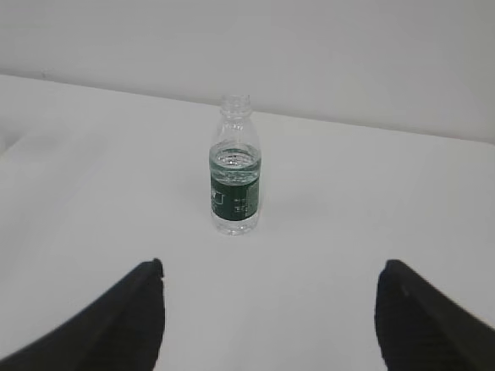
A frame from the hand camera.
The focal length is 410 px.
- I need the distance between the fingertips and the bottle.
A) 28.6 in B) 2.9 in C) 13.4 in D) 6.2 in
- C
